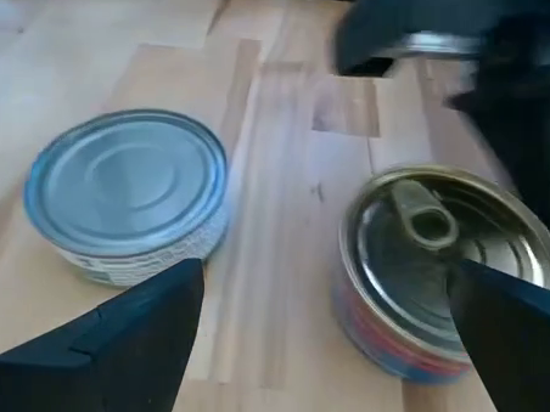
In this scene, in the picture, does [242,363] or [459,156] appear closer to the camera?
[242,363]

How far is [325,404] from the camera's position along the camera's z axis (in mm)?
152

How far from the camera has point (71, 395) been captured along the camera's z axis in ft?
0.178

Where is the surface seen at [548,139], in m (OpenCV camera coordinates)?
(0.102, -0.025, 0.141)

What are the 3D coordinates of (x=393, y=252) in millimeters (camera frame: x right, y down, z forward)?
(45, 17, 146)

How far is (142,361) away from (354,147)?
19.3 centimetres

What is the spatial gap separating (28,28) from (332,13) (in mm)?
242

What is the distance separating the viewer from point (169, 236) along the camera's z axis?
16.0 cm

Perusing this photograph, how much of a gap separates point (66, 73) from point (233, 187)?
0.152 metres

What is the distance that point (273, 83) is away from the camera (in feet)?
0.905

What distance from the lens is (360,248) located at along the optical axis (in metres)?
0.146

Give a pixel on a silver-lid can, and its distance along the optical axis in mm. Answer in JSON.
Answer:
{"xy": [127, 195], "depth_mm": 171}

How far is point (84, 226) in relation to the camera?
0.160 metres

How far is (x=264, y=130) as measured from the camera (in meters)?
0.245

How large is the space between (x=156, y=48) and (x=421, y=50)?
23.6 cm

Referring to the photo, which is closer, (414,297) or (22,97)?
(414,297)

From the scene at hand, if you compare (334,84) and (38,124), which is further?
(334,84)

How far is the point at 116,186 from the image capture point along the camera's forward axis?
173mm
